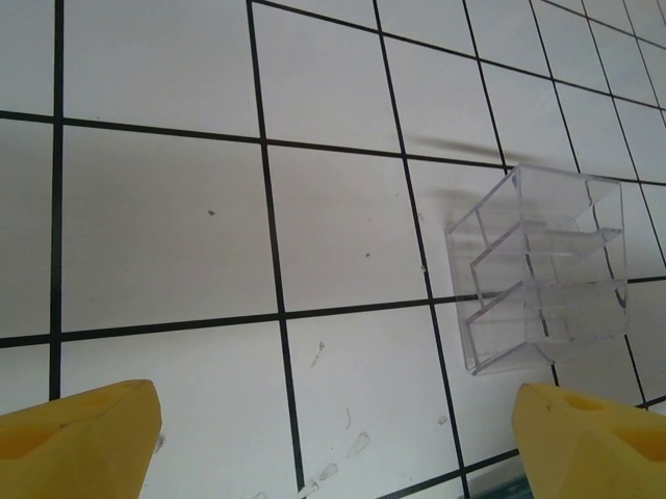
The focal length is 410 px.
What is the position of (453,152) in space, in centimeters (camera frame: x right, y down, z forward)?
(9.0, -7.4, 30.4)

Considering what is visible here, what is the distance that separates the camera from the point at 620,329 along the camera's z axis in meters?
0.338

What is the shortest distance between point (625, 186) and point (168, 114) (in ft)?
1.387

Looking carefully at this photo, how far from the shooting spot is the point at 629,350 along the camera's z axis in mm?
341

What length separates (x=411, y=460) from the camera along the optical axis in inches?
8.91

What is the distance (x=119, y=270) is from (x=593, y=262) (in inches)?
14.07

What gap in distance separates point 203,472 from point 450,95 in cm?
30.0

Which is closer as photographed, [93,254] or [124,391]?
[124,391]

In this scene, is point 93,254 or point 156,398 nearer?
point 156,398

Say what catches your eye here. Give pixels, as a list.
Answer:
- clear plastic tray (541,270)

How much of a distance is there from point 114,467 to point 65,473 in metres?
0.015

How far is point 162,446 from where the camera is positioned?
0.577 ft

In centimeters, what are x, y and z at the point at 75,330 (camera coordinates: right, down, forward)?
(-10.8, 3.3, 17.3)

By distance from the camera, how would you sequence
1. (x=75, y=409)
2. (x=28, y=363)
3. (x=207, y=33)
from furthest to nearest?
(x=207, y=33) → (x=28, y=363) → (x=75, y=409)

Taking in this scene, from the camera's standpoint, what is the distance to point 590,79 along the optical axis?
42.9cm

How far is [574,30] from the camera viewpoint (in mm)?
441

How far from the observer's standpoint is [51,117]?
0.189 m

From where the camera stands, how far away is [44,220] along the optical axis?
17.7 cm
